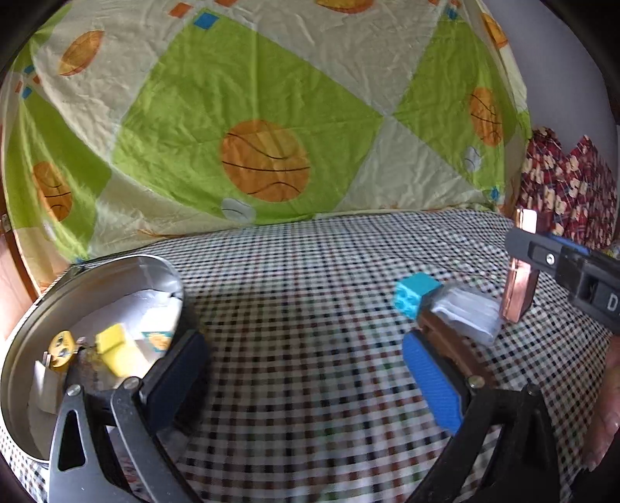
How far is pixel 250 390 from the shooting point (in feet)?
0.538

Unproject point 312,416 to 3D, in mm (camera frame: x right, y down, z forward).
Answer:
(6, 108, 143)

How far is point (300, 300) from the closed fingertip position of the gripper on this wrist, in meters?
0.131

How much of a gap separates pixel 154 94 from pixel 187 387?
0.448 m

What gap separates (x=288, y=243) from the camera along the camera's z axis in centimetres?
38.6

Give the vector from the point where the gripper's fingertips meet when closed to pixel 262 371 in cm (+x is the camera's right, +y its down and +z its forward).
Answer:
(-3.3, 5.4, 5.1)

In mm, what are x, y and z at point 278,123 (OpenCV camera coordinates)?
(-41, -239, 349)

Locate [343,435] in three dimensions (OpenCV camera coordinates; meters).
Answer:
(0.027, 0.115, 0.127)

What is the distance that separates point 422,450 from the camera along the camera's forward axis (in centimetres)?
10.6

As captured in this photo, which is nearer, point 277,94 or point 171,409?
point 171,409

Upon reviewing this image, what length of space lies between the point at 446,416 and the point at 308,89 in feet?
1.456

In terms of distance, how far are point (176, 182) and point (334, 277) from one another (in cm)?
33.1

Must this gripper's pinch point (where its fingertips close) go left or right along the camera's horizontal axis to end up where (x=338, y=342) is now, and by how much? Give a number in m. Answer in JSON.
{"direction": "right", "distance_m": 0.032}

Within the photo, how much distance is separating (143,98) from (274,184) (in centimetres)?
30.8

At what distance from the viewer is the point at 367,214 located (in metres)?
0.479

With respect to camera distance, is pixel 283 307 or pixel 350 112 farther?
pixel 350 112

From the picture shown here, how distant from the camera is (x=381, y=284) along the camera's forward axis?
10.85 inches

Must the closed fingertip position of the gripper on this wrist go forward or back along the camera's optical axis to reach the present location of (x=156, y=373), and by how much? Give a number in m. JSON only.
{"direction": "back", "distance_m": 0.061}

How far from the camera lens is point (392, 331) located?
20.8 centimetres

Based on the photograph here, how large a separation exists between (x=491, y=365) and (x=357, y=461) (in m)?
0.146

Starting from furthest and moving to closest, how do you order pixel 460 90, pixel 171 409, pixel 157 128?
1. pixel 460 90
2. pixel 157 128
3. pixel 171 409

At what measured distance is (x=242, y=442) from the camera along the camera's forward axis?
0.411 ft

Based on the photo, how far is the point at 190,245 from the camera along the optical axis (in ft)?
1.350

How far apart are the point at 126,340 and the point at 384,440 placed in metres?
0.195

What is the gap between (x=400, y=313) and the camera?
0.751ft

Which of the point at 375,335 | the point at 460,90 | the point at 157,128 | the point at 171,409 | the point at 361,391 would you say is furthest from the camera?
the point at 460,90

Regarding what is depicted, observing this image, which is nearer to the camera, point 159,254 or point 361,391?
point 361,391
